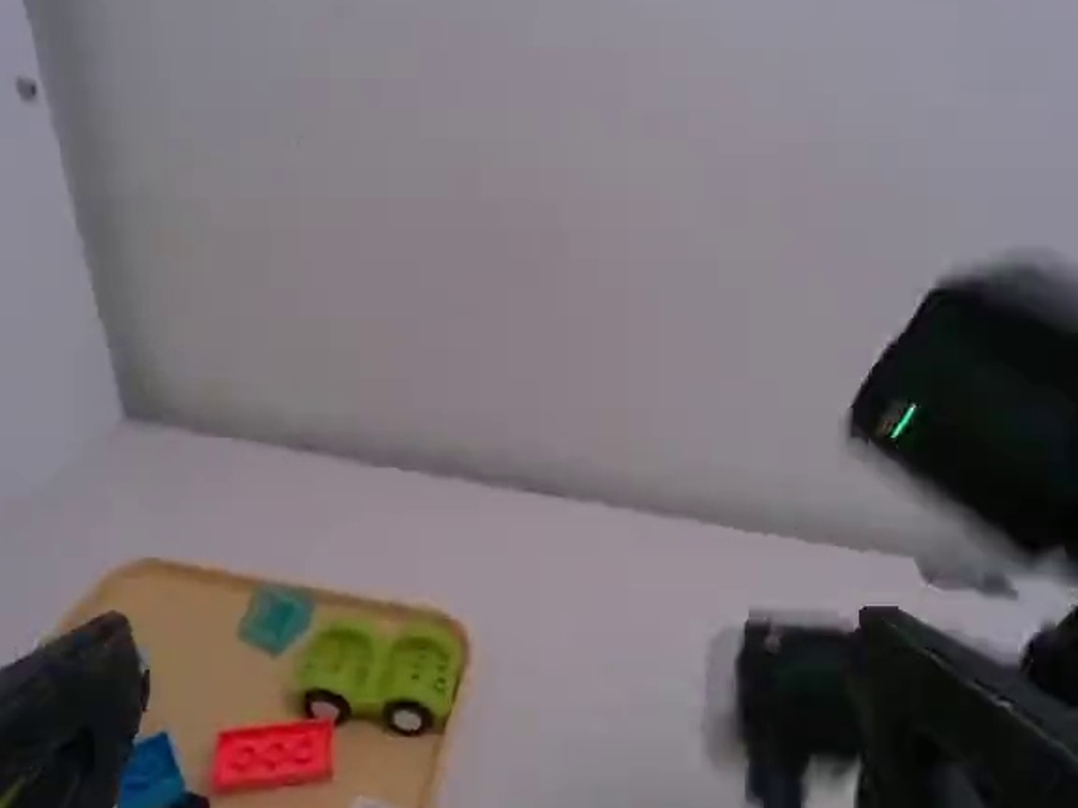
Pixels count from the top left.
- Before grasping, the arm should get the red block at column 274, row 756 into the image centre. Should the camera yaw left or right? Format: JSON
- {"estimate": "left"}
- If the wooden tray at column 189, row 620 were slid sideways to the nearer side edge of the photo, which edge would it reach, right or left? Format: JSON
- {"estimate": "left"}
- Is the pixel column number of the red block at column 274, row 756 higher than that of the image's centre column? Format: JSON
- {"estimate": "no"}
